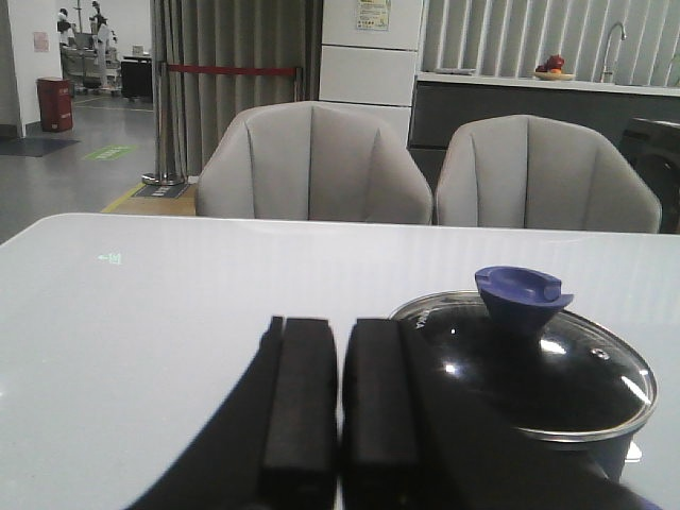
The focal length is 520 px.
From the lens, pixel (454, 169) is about 1.123 meters away.
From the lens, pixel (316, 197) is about 1.161 meters away.
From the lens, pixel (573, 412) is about 0.290 meters away.
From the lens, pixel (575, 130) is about 1.189 meters away.
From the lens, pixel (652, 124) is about 2.104 meters away.
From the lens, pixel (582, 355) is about 0.333 meters away.
